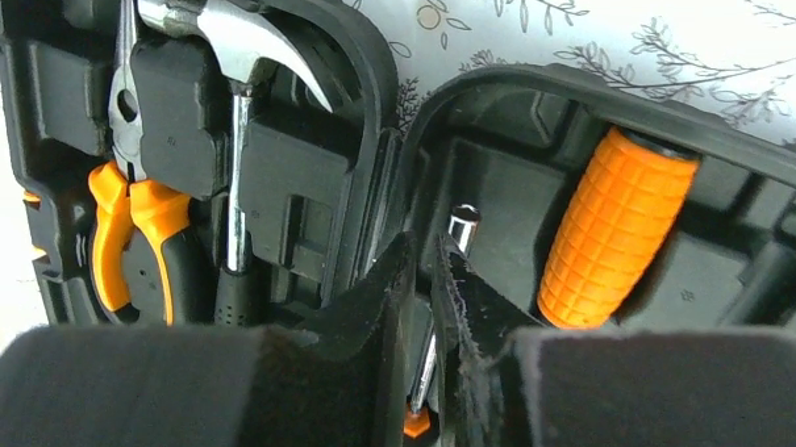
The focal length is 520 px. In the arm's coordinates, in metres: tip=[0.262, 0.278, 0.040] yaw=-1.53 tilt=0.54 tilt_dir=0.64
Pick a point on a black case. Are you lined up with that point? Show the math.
Black case: pixel (501, 142)
Going straight down, the gripper lands at: (438, 222)
Offset right in the picture ≈ 0.016 m
Offset up in the picture ≈ 0.024 m
Picture right, in the arm's axes = (cos(yaw), sin(yaw)) = (cos(-1.53), sin(-1.53)) = (0.041, -0.999)
Picture up, in the arm's axes = (-sin(yaw), cos(yaw)) = (0.999, 0.041)
Move = offset right × picture right + offset up × picture up = 0.016 × (0.041, -0.999) + 0.024 × (0.999, 0.041) = (0.025, -0.015) m
New position = tip + move = (0.262, 0.278) + (0.025, -0.015) = (0.287, 0.263) m
Length of the move = √(0.025² + (-0.015)²) = 0.029 m
Lined up (within 0.02 m)? 0.029 ≥ 0.02, so no
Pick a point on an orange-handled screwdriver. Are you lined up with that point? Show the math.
Orange-handled screwdriver: pixel (633, 188)
Going straight down, the gripper lands at: (438, 222)
Offset right in the picture ≈ 0.054 m
Offset up in the picture ≈ 0.023 m
Picture right, in the arm's axes = (cos(yaw), sin(yaw)) = (cos(-1.53), sin(-1.53)) = (0.041, -0.999)
Picture up, in the arm's axes = (-sin(yaw), cos(yaw)) = (0.999, 0.041)
Move = offset right × picture right + offset up × picture up = 0.054 × (0.041, -0.999) + 0.023 × (0.999, 0.041) = (0.025, -0.053) m
New position = tip + move = (0.262, 0.278) + (0.025, -0.053) = (0.287, 0.225) m
Length of the move = √(0.025² + (-0.053)²) = 0.059 m
Lined up (within 0.02 m)? 0.059 ≥ 0.02, so no
